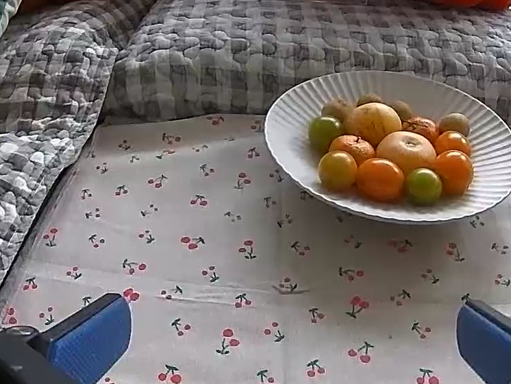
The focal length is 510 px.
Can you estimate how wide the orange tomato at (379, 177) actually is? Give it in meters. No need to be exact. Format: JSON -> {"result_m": 0.03}
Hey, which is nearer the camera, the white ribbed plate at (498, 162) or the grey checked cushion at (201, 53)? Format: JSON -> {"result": "white ribbed plate"}
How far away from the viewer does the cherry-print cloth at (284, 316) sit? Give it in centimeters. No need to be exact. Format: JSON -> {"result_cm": 32}
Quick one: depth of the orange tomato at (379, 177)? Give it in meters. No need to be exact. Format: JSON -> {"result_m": 0.36}
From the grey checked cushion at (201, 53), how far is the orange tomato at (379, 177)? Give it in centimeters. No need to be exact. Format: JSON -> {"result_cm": 22}
